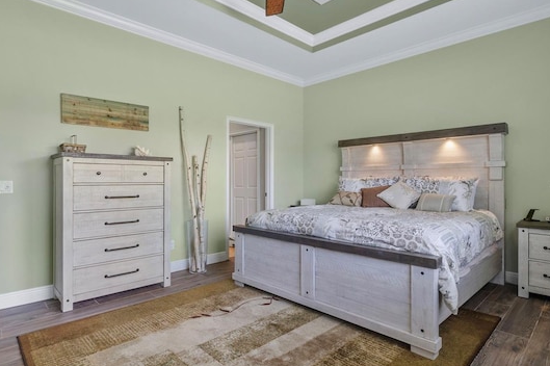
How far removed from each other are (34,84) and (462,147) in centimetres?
451

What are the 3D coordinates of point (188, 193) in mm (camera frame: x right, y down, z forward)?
(-1082, 137, 3923)

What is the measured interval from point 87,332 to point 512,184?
168 inches

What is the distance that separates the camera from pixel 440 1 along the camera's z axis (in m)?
3.27

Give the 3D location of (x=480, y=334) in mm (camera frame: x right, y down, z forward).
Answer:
(1449, 1073, 2360)

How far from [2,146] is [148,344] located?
214cm

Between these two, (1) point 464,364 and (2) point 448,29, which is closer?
(1) point 464,364

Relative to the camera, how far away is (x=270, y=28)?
3.77 m

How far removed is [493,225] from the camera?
3254 mm

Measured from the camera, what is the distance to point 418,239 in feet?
7.01

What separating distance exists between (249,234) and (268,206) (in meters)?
1.96

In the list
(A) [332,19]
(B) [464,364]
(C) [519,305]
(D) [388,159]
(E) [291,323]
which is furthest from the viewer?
(D) [388,159]

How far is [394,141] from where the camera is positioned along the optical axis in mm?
4405

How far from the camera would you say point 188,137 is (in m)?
3.99

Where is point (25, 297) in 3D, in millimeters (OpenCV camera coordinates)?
(-2255, 1037, 2749)

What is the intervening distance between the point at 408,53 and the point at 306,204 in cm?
248

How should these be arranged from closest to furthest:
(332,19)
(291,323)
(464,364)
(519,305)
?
(464,364) < (291,323) < (519,305) < (332,19)

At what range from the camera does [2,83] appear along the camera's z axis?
104 inches

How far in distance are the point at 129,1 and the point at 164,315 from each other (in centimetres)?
291

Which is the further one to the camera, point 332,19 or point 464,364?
point 332,19

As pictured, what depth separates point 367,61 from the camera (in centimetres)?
469

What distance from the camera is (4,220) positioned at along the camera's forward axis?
8.72 ft

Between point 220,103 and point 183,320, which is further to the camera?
point 220,103
